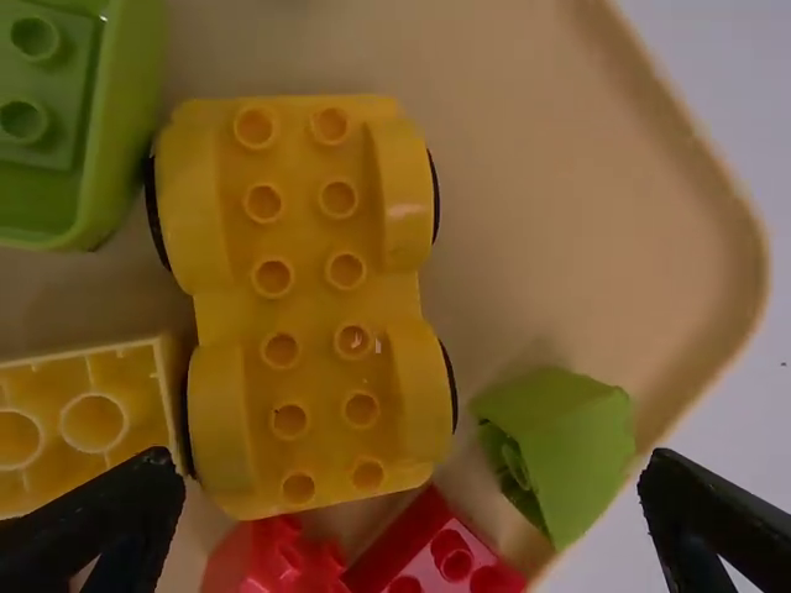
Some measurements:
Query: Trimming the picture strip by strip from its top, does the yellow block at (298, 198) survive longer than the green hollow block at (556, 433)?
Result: no
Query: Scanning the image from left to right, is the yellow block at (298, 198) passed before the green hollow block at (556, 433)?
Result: yes
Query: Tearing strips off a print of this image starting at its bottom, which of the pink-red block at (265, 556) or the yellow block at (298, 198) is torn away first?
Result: the pink-red block
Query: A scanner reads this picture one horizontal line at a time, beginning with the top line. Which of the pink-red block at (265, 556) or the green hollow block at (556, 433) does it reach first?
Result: the green hollow block
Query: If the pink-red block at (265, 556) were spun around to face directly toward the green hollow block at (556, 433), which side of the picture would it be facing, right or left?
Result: right
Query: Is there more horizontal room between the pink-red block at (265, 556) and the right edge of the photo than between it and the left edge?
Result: yes
